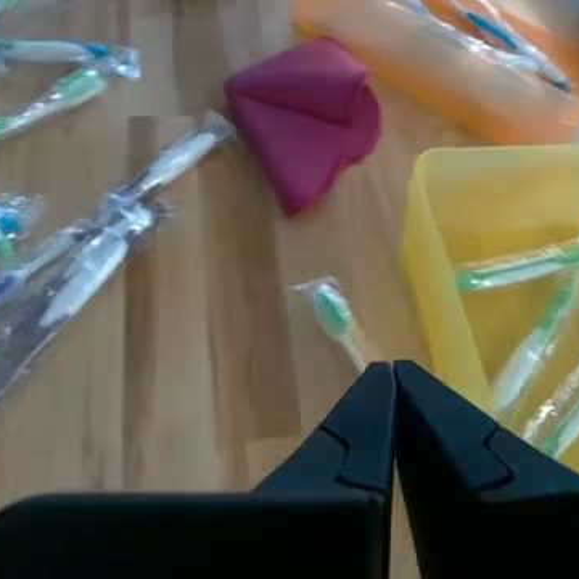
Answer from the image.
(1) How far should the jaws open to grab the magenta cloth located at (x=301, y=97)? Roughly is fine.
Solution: ~9 centimetres.
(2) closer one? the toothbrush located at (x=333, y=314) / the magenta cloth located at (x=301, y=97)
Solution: The toothbrush.
